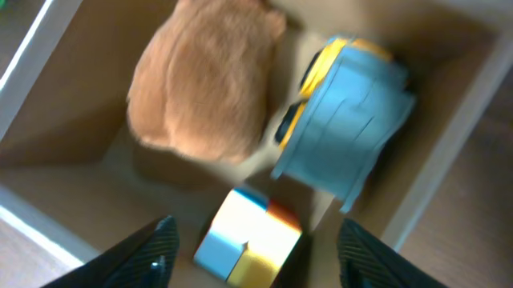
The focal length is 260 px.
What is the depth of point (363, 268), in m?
0.073
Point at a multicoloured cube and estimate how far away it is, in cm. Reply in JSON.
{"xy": [253, 234], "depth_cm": 14.6}
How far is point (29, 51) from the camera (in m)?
0.116
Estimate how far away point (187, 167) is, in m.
0.210
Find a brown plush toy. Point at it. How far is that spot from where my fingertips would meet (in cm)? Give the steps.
Where the fingertips would meet: at (253, 238), depth ≈ 9.5 cm
Brown plush toy: at (198, 92), depth ≈ 12.6 cm
Forward = object depth − fingertip depth = 12.6 − 9.5 = 3.1 cm
Right of the fingertips ≈ -2.7 cm
Down from the fingertips ≈ -5.9 cm
Total distance = √(forward² + right² + down²) = √(3.1² + (-2.7)² + (-5.9)²) = 7.2 cm
